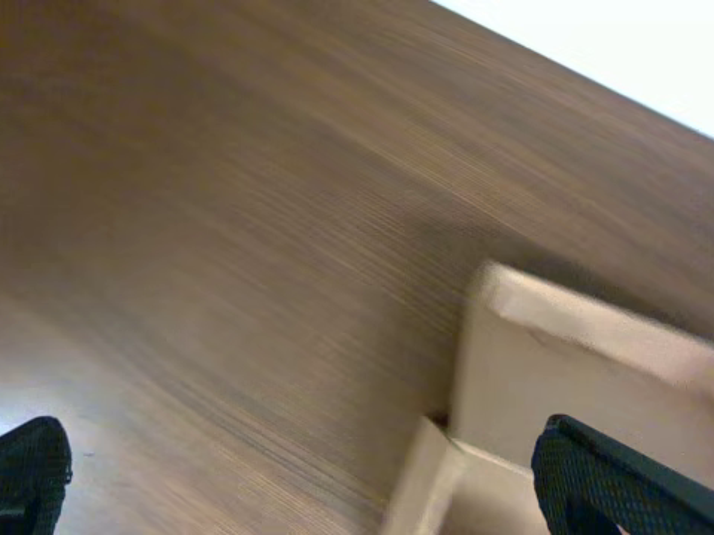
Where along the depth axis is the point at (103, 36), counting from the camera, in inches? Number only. 17.4
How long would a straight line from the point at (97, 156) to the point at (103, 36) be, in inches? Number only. 4.8
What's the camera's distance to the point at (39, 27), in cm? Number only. 44.3
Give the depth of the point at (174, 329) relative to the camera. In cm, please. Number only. 40.4
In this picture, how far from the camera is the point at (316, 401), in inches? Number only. 15.6
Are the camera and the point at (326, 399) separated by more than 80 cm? No.
